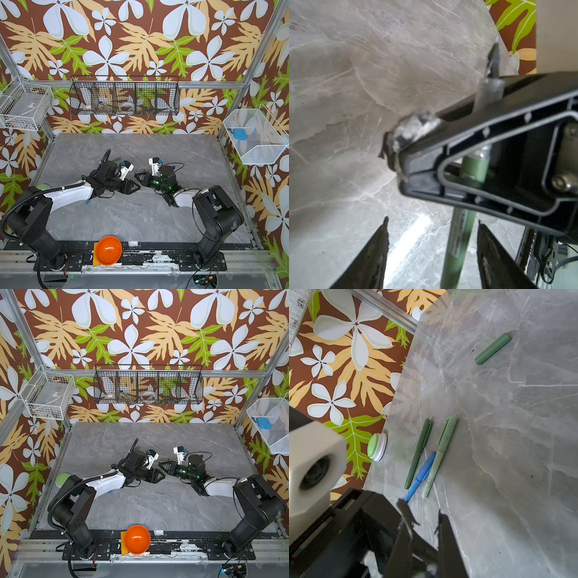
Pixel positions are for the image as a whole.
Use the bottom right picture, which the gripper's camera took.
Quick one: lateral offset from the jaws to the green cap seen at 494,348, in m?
That's 0.111 m right.

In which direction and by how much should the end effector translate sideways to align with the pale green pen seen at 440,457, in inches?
Around 1.4 in right.

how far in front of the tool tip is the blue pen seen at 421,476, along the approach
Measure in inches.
7.7 in in the pointing direction.

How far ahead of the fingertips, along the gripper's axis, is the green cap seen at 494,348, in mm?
228 mm in the pointing direction.

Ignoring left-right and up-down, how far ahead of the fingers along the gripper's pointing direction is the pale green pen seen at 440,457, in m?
0.188 m in the pointing direction.

